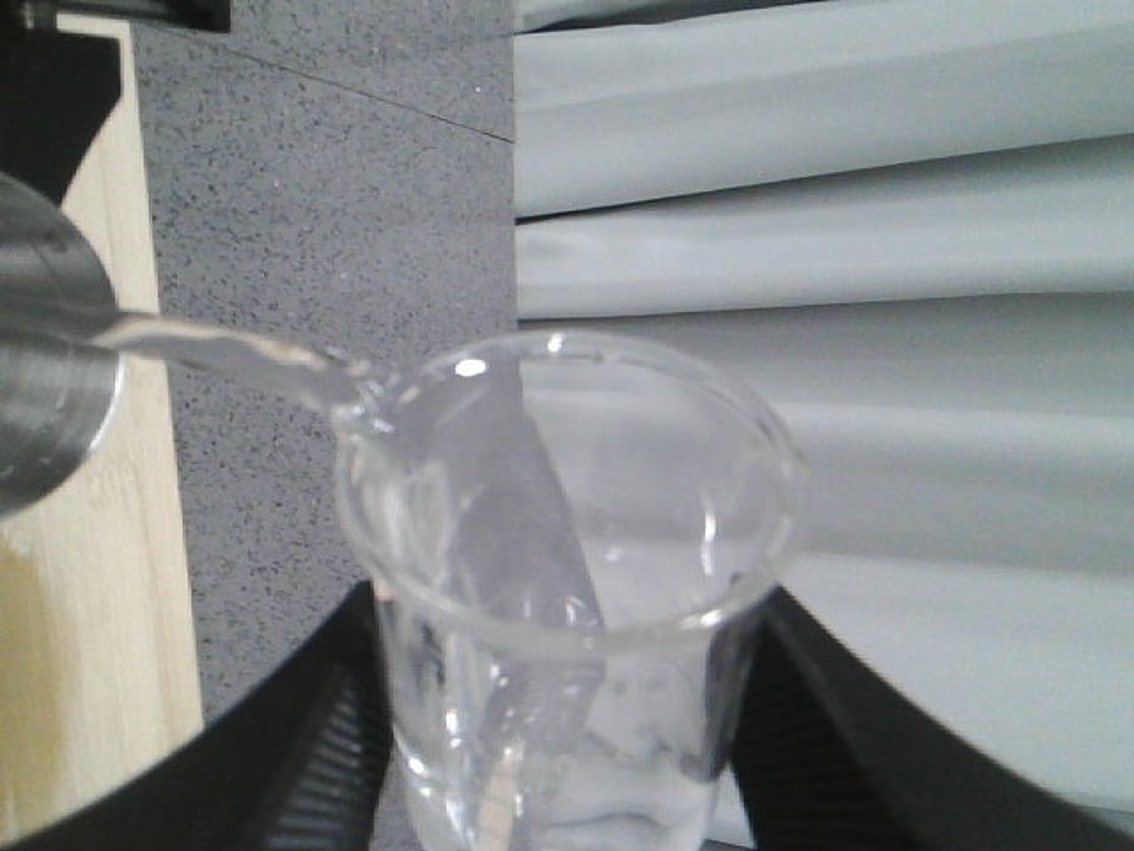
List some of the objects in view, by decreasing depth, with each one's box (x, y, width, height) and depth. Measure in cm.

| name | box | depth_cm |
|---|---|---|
| gray curtain | [516, 0, 618, 819] | 51.4 |
| light wooden board | [0, 18, 200, 822] | 29.1 |

